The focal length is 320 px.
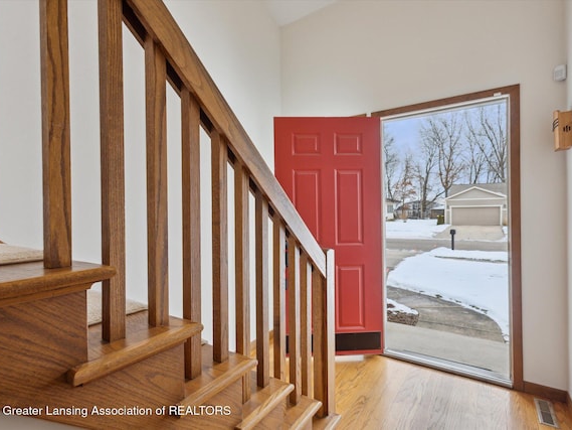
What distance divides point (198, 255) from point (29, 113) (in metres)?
1.09

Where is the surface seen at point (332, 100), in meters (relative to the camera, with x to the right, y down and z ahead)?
(0.44, -1.09, 3.06)

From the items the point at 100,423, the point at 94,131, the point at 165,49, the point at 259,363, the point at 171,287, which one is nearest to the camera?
the point at 100,423

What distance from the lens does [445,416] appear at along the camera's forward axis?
1987 millimetres

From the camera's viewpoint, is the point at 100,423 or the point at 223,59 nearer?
the point at 100,423

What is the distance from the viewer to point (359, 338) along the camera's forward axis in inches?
109

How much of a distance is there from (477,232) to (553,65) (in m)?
1.22

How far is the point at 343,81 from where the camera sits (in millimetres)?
2985

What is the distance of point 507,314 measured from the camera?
242cm

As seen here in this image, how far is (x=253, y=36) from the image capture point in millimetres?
2974

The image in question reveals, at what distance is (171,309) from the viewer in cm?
209

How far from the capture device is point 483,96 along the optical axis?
2329 mm

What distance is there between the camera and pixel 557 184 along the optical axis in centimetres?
208

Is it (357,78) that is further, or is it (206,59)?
(357,78)

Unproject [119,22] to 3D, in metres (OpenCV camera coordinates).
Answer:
(-0.36, -0.42, 0.71)

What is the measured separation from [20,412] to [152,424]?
0.96 feet

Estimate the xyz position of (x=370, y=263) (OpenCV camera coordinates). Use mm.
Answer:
(733, 417, 2776)

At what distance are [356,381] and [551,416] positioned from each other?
1.19m

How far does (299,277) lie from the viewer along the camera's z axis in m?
1.63

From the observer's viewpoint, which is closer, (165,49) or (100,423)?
(100,423)

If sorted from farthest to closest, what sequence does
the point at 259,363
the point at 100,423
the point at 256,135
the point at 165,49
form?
the point at 256,135 → the point at 259,363 → the point at 165,49 → the point at 100,423

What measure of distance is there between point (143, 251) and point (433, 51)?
2577 millimetres

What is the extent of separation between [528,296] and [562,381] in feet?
1.82
